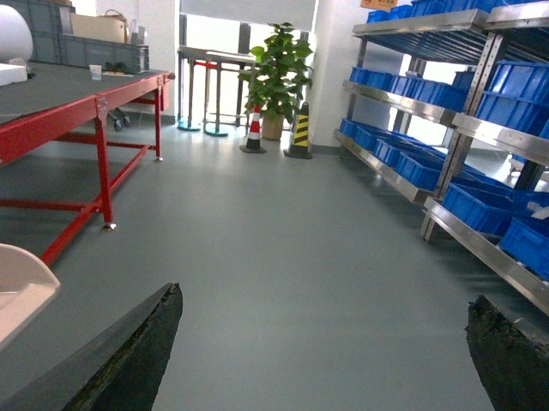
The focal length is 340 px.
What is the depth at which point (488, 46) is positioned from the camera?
2009 mm

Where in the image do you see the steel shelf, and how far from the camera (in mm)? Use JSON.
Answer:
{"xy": [446, 110], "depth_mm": 2198}

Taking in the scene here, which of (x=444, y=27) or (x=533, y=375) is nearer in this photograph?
(x=533, y=375)

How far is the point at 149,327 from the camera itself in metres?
0.08

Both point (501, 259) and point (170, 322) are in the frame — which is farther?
point (501, 259)

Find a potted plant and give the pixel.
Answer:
(280,72)

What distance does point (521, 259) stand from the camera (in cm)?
173.6

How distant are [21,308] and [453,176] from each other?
8.202ft

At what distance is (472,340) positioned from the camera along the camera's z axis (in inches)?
3.94

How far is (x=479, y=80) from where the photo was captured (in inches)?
81.76

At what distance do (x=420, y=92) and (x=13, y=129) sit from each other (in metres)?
2.42

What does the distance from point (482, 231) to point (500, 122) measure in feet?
1.96

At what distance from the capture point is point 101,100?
1.82m

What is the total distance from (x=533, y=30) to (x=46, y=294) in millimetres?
2340

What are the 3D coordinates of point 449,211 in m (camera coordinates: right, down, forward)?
(1.031, -0.004, 2.107)

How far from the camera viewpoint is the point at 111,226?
2.14 meters

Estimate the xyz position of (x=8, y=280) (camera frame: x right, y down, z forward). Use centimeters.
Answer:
(-21.8, 5.4, 27.3)

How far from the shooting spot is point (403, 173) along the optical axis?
8.804ft

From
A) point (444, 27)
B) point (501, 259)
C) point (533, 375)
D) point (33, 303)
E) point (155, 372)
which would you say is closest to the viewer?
point (533, 375)
